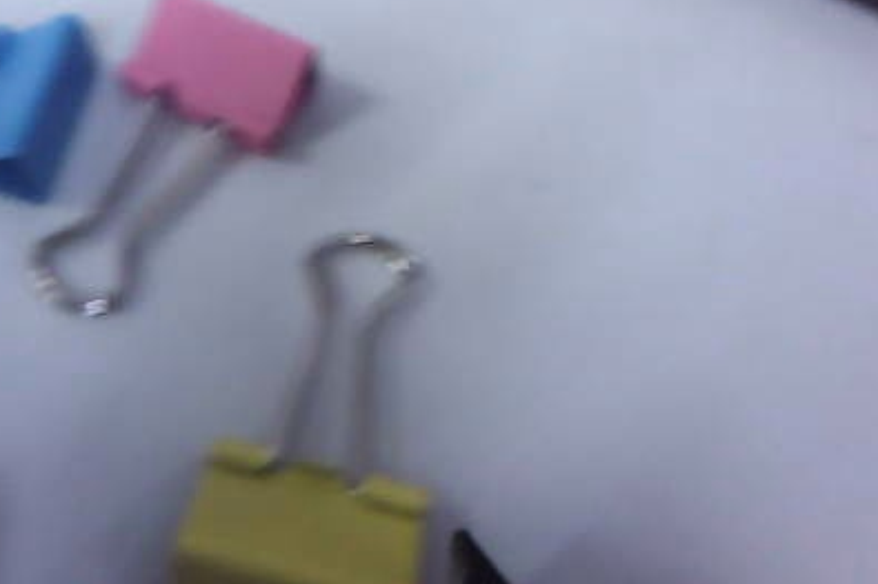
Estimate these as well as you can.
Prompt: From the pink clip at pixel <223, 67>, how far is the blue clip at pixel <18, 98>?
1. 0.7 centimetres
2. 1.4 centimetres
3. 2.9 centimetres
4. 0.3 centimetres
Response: 3

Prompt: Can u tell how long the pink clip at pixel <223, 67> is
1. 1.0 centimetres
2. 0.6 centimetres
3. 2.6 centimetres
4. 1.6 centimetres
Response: 3

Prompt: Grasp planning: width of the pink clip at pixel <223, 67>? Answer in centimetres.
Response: 1.7 centimetres.

